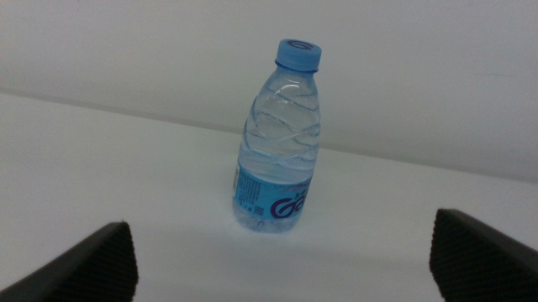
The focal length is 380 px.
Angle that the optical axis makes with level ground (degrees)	28
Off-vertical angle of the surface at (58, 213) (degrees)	90
